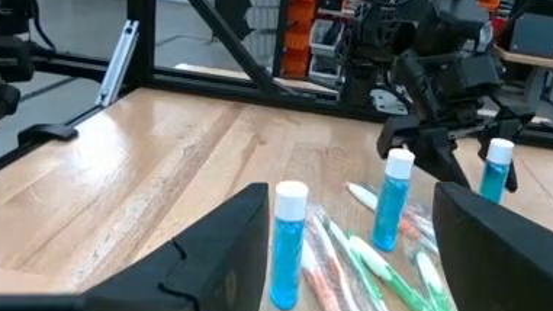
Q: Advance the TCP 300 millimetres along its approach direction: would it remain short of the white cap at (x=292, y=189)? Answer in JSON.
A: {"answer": false}
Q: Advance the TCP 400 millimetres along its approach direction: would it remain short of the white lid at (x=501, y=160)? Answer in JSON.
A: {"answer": false}
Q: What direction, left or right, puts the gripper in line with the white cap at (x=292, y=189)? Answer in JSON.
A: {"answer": "left"}
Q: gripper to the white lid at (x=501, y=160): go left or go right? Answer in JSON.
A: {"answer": "right"}
